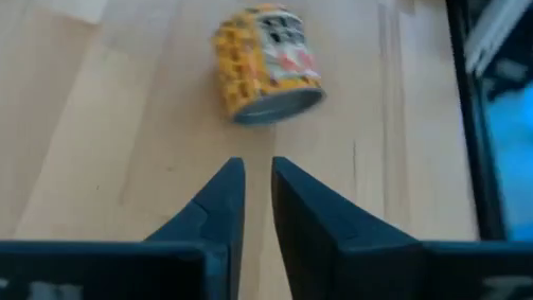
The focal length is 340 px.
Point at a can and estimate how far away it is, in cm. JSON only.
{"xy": [267, 75], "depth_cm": 20.2}
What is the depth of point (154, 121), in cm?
22.7
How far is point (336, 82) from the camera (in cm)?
28.6
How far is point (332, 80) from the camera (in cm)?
28.6
